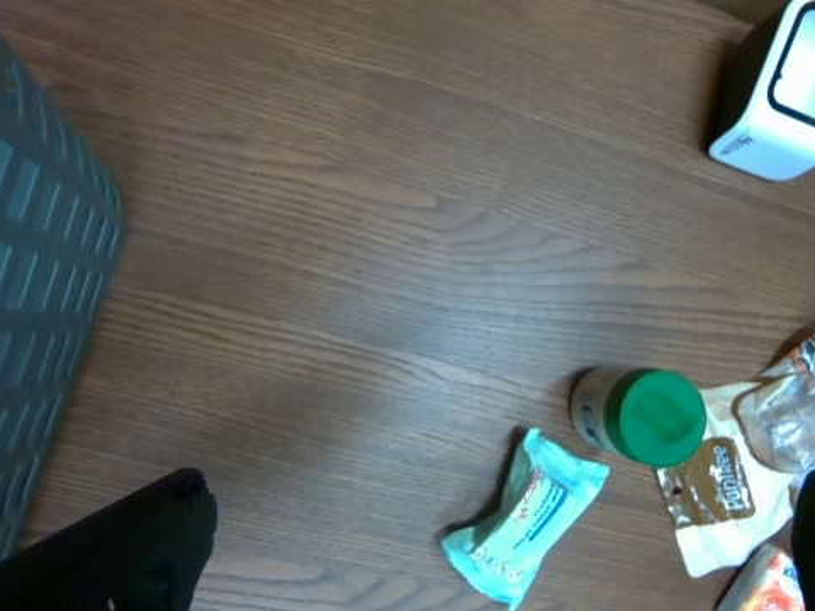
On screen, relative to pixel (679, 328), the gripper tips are lower.
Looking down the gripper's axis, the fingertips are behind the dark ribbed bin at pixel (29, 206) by 167 mm.
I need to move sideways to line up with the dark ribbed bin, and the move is 202 mm left.
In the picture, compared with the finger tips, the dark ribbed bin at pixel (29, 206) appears higher.
